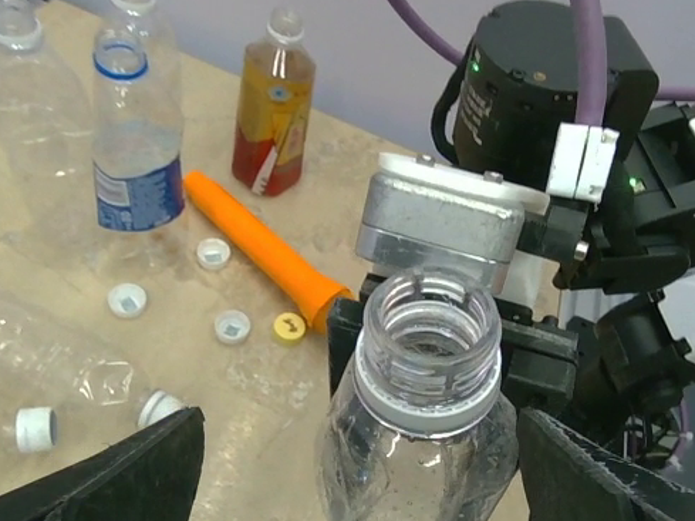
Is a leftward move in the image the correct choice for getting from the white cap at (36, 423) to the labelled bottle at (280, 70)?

No.

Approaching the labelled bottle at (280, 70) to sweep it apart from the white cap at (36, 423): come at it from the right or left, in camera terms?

Left.

